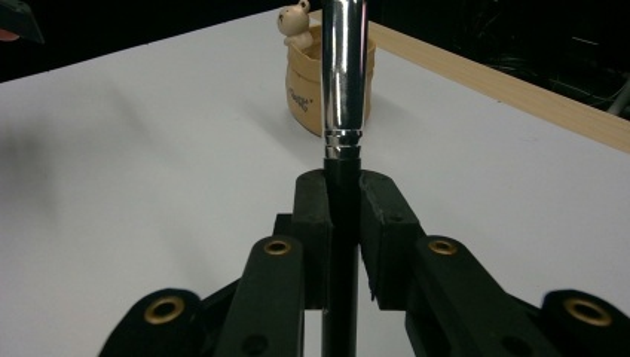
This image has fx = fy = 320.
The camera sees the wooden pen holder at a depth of 26.2 centimetres.
